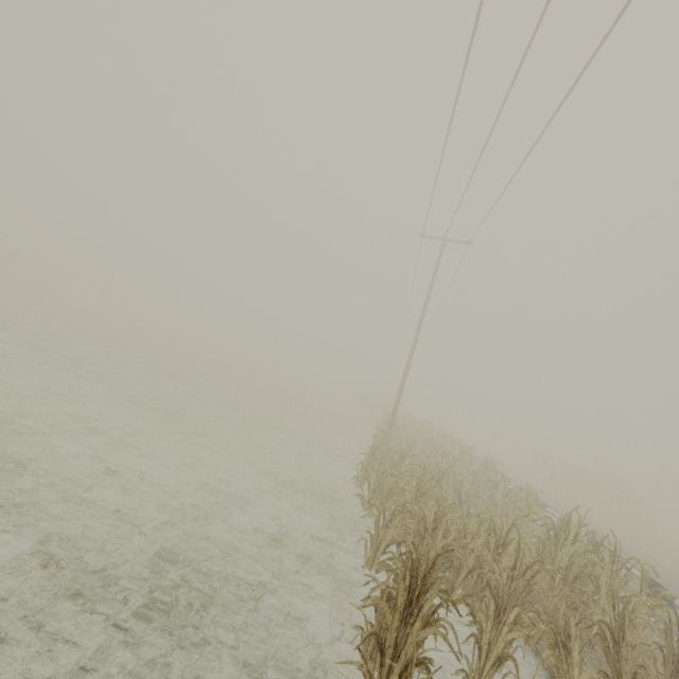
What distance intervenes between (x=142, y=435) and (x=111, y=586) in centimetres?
524

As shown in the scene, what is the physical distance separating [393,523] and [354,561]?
4.35ft

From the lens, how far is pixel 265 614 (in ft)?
14.6

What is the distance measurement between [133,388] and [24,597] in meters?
10.1

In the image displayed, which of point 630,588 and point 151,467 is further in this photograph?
point 630,588

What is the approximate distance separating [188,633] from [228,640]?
46cm

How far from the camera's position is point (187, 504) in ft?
20.7

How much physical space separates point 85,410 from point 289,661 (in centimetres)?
812

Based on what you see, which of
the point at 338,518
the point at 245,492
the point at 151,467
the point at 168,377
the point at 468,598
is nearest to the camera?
the point at 468,598

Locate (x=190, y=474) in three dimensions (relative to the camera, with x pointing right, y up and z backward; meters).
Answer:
(-3.31, -3.00, -7.54)

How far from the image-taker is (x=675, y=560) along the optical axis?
59.6ft

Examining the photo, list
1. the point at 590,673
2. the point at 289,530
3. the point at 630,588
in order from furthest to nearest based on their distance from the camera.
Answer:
the point at 630,588 → the point at 289,530 → the point at 590,673

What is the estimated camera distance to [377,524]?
6.04 m

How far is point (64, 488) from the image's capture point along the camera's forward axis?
215 inches

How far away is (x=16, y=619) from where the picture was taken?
3.26 m

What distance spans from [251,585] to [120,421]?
6.30 metres

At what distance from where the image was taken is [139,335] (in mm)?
29719

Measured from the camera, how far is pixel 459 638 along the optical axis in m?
5.46

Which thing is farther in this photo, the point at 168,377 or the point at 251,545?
the point at 168,377

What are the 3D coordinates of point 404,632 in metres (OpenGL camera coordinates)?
(0.62, -2.81, -3.25)

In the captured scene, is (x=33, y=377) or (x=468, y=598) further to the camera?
(x=33, y=377)

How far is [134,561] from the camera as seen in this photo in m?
4.50

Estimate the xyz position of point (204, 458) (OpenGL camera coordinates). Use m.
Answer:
(-3.46, -3.05, -8.67)
